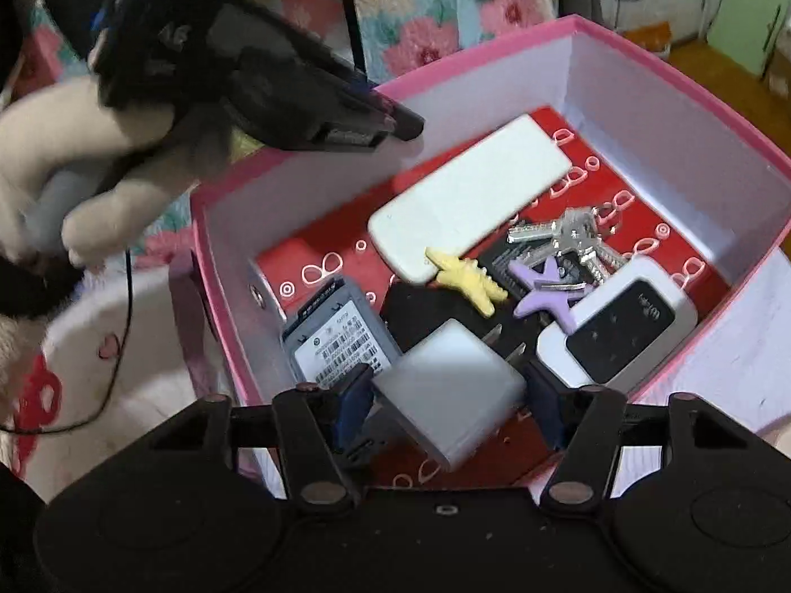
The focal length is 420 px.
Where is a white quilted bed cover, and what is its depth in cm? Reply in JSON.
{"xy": [790, 366], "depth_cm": 22.2}
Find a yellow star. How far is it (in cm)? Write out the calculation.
Position in the image: (465, 278)
Edges: (425, 251), (501, 303)
Apparent span = sqrt((501 - 425)**2 + (303 - 251)**2) = 92 px
Physical span ~ 5.4 cm
Distance from the camera = focal length * physical span / apparent span = 420 * 5.4 / 92 = 24.7 cm
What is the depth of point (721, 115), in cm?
19.7
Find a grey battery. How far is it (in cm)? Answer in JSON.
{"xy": [339, 337], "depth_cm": 22.0}
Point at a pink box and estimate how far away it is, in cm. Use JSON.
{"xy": [787, 168], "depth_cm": 17.1}
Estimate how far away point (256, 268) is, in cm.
24.9
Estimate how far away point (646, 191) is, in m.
0.28
